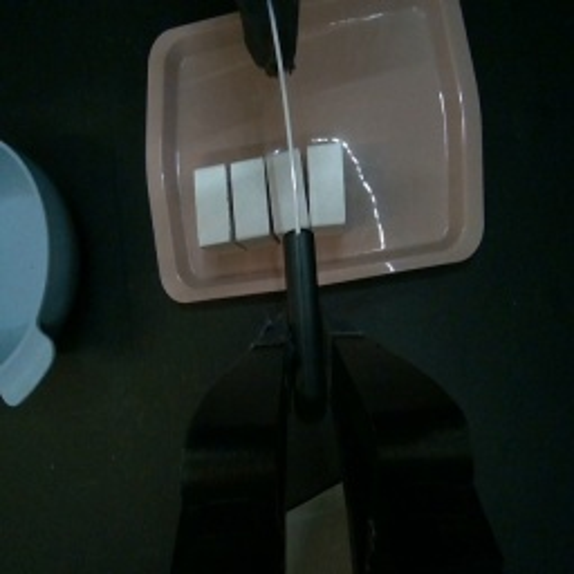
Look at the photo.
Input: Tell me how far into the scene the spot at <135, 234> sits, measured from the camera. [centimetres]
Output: It's 27.2 cm away.
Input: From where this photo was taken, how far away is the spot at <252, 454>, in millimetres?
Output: The spot at <252, 454> sits about 71 mm away.
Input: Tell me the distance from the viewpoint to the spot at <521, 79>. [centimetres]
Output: About 25.3 cm.
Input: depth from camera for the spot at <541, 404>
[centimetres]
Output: That's 23.5 cm.
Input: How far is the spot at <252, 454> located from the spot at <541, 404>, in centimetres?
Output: I get 24.4 cm.
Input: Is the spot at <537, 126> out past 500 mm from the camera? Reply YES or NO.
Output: NO
